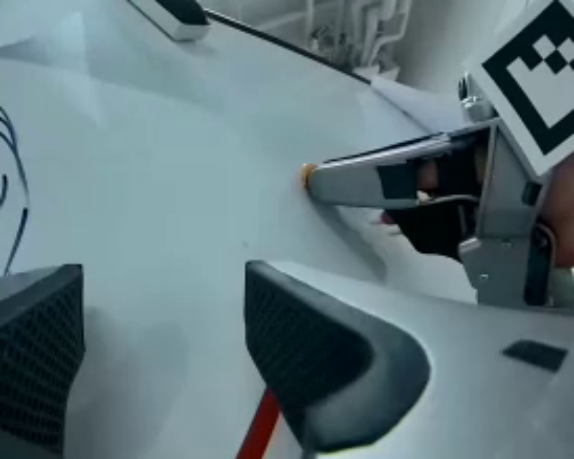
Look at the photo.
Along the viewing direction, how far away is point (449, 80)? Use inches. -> Roughly 99.5 inches
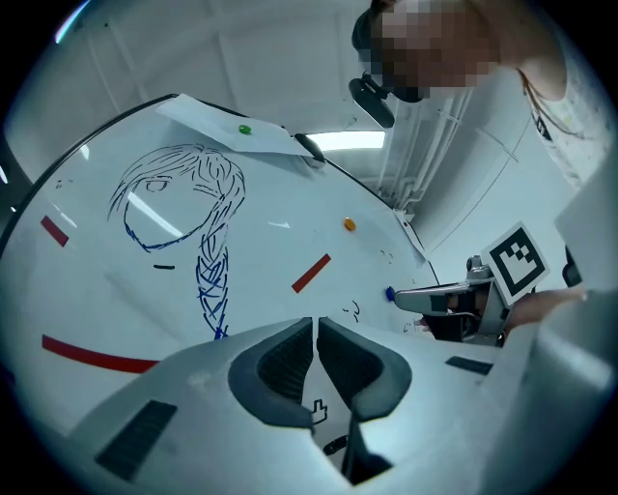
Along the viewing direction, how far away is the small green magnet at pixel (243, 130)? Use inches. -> Roughly 9.7 inches
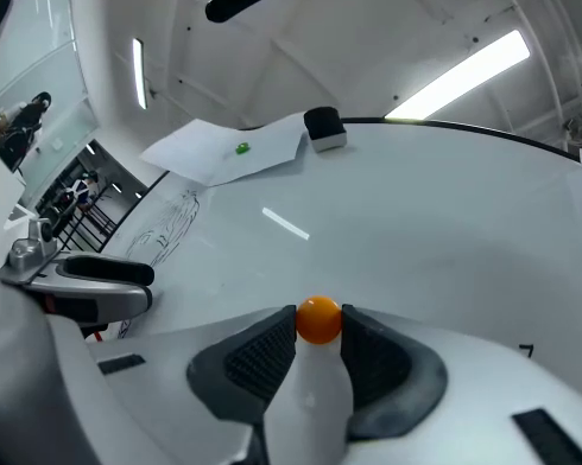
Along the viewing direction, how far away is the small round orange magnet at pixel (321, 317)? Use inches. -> Roughly 4.3 inches
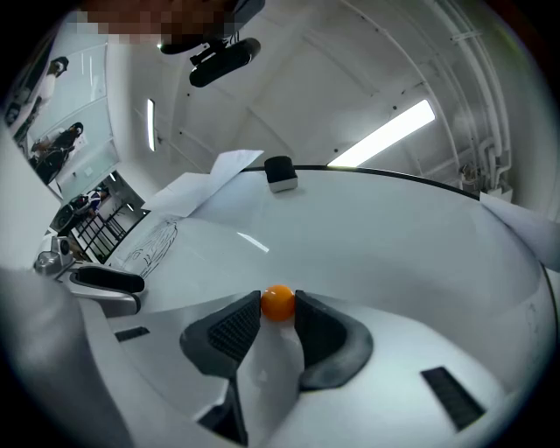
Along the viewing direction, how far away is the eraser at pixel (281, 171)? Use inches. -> Roughly 9.0 inches
